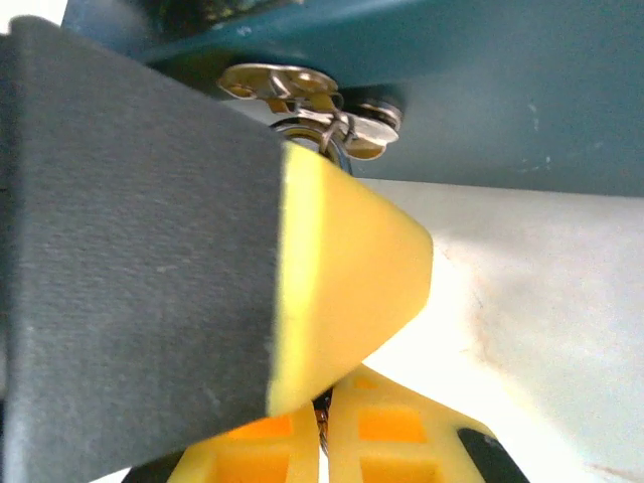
[request] Determine whether the surface at (307, 100) or the surface at (486, 165) is closer to the camera. Use a full sentence.
[reply] Comparing the surface at (307, 100) with the surface at (486, 165), the nearer to the camera is the surface at (307, 100).
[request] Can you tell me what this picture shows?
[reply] It's a close-up of yellow-orange gripper fingers and a dark grey and yellow piece near a teal object with shiny metal hardware, against a pale surface.
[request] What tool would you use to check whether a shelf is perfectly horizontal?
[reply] A spirit level
[request] The surface at (269, 274) vs the surface at (549, 424): is the first one nearer the camera? (Y/N)
[reply] Y
[request] Could you estimate how far the spot at (302, 91) is from the camera, in cm? A rough figure will do. Use a full sentence.
[reply] In this image, the depth of the spot at (302, 91) is roughly 7 cm.
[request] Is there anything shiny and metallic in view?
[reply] Yes, there is.
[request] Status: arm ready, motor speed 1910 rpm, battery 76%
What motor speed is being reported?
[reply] 1910 rpm
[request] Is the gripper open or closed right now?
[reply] It looks nearly closed, with only a narrow gap between its fingers.
